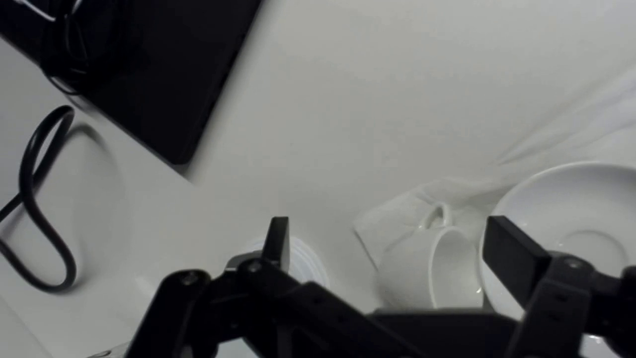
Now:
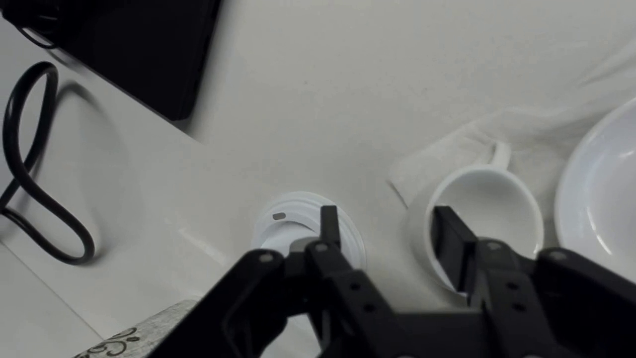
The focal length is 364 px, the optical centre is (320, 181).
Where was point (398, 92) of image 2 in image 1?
[364, 158]
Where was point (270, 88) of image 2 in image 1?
[262, 145]
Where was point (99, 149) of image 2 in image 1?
[98, 184]
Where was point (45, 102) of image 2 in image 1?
[55, 139]
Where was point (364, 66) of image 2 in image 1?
[339, 135]
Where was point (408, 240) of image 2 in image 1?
[366, 281]
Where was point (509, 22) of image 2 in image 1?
[447, 114]
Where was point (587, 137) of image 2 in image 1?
[500, 204]
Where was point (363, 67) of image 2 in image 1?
[338, 136]
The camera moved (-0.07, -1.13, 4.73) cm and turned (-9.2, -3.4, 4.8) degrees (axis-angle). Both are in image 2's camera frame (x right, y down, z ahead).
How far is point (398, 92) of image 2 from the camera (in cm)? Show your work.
Same point in image 1: (364, 158)
Lens distortion: small
Without the rotation = (364, 158) rotated by (9.2, 3.4, -4.8) degrees = (383, 93)
Parallax in x = 383 - 398 = -15 px
Pixels from centre = 383 - 320 = 63 px
Depth = (focal length × move right - pixels from centre × move ahead) / parallax = (364 × (-0.07) - 63 × 4.73) / (-15) = (-25.48 - 297.99) / (-15) = -323.47 / (-15) = 21.6 cm
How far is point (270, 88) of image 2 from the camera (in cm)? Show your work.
Same point in image 1: (262, 145)
Lens distortion: small
Without the rotation = (262, 145) rotated by (9.2, 3.4, -4.8) degrees = (277, 89)
Parallax in x = 277 - 270 = 7 px, too small to triangulate
Depth by eye ≈ 25.6 cm
